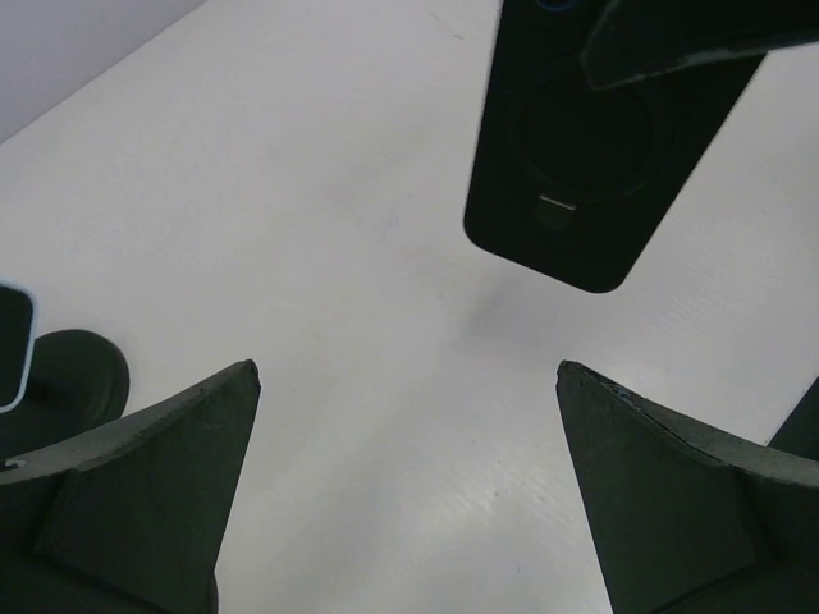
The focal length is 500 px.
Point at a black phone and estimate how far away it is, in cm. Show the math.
Position in the image: (18, 307)
Edge pixels: (17, 288), (17, 404)
Apparent span = 404 - 288 = 116 px
Actual span ≈ 6.8 cm
Distance from the camera = focal length * actual span / apparent span = 500 * 6.8 / 116 = 29.3 cm
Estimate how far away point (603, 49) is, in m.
0.140
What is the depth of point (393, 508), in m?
0.325
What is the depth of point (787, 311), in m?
0.343
